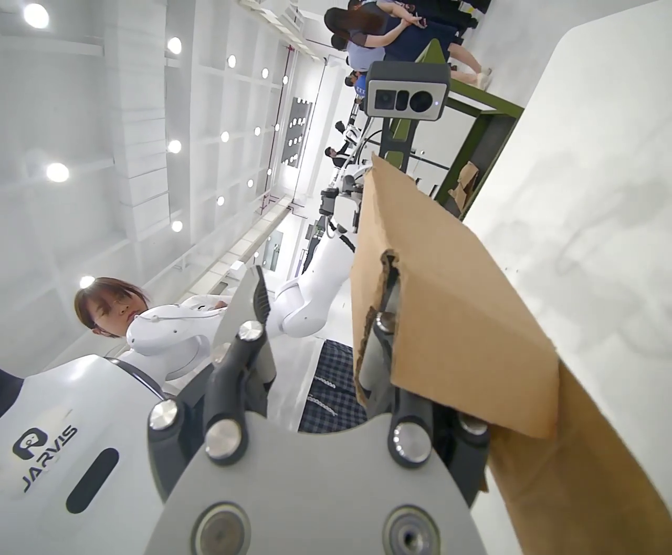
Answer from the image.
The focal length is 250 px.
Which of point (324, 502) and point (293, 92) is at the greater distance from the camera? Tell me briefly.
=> point (293, 92)
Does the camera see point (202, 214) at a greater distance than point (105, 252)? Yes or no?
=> Yes
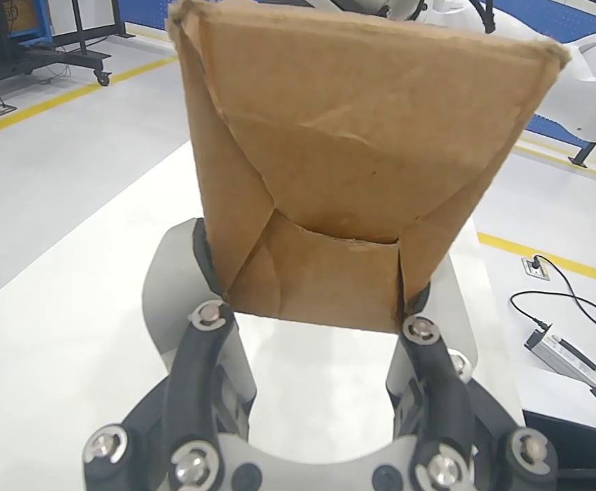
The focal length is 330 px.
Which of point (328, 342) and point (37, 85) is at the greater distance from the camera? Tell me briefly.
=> point (37, 85)
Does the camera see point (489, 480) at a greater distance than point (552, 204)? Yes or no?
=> No
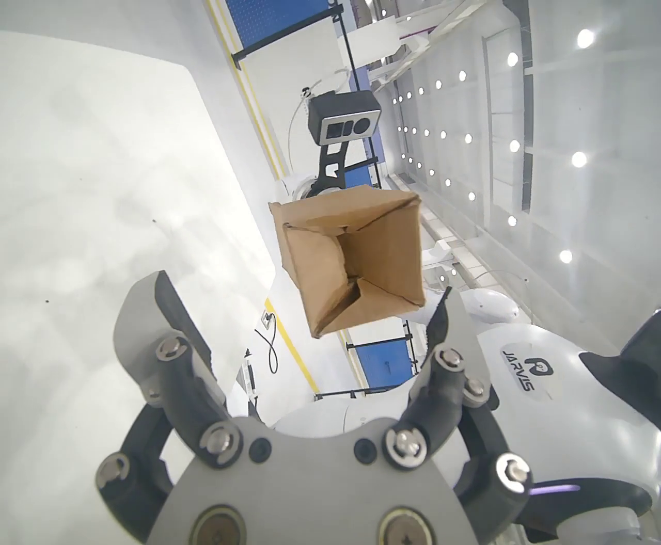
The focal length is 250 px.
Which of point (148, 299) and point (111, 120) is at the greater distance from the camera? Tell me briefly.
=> point (111, 120)
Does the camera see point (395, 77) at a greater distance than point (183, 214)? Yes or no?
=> Yes
